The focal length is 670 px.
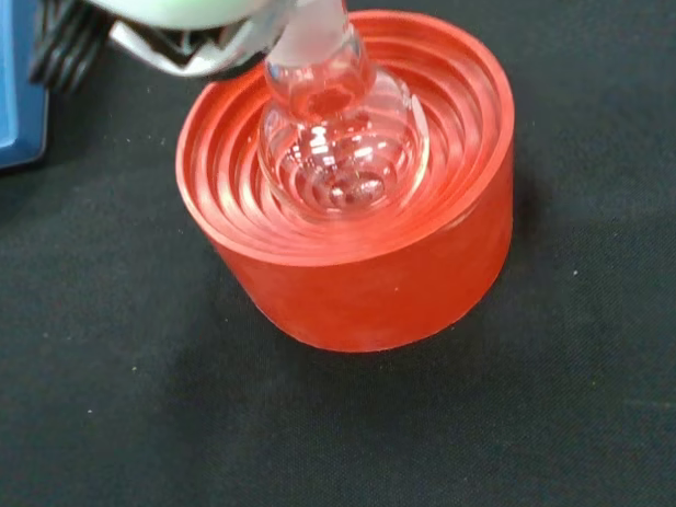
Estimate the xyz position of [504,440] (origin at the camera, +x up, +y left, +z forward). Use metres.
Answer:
(-0.049, -0.044, 0.176)

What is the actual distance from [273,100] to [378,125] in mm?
29

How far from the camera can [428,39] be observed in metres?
0.199

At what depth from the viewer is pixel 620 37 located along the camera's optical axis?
248 millimetres

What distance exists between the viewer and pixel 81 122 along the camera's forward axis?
285 mm

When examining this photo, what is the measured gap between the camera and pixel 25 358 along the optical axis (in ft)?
0.731

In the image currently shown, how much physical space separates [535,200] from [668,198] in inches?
1.54

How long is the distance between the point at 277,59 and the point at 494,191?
6.3 cm

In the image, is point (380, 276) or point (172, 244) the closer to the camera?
point (380, 276)

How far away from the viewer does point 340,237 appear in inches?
7.20

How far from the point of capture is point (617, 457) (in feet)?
0.553

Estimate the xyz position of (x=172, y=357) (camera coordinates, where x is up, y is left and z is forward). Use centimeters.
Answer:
(-3.3, 5.2, 21.1)

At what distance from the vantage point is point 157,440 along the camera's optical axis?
0.646 feet

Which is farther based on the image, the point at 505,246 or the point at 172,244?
the point at 172,244

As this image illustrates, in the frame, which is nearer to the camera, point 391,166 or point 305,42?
point 305,42

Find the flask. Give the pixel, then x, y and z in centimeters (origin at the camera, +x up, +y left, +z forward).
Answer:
(342, 142), at (3.0, -0.1, 18.3)

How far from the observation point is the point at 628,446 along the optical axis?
16.9 cm

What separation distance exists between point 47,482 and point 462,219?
141 millimetres
